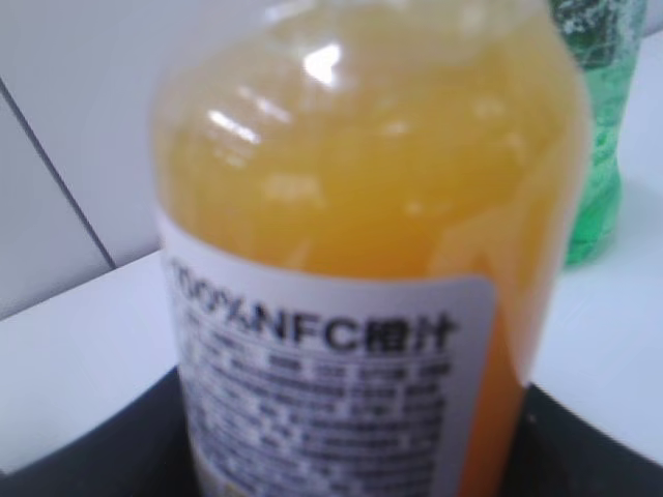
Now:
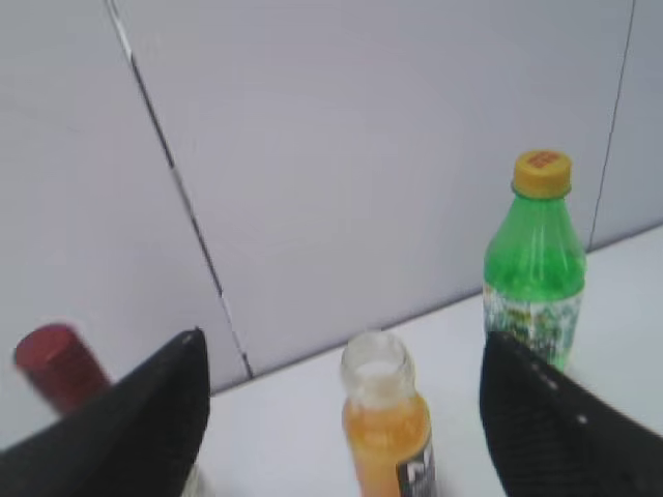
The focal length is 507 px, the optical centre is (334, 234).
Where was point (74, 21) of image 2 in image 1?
out of view
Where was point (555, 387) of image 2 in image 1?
on the gripper
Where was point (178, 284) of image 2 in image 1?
out of view
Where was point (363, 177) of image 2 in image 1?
out of view
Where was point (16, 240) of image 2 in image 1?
out of view
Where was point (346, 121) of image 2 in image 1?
out of view
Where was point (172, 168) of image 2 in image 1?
out of view
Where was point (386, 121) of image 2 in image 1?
out of view
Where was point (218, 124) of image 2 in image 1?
out of view
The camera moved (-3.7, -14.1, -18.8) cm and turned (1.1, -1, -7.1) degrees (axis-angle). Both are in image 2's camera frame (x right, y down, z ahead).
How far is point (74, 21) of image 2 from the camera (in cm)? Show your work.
Same point in image 1: out of view, so can't triangulate
Estimated depth: about 30.9 cm
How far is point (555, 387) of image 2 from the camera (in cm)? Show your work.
Same point in image 1: it moves with the camera, so can't triangulate
Estimated depth: about 9.0 cm
